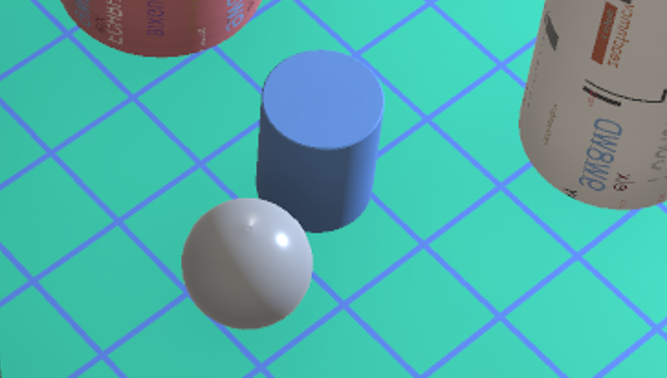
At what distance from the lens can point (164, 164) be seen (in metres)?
0.731

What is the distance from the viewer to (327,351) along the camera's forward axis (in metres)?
0.697

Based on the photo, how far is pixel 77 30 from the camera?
759 mm

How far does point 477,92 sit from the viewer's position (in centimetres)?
75.5

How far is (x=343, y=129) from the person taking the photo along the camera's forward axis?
686 mm

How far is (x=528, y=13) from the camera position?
0.775m

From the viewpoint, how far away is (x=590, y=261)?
0.722 metres

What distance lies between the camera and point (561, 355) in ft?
2.304

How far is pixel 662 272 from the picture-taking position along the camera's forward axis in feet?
2.366
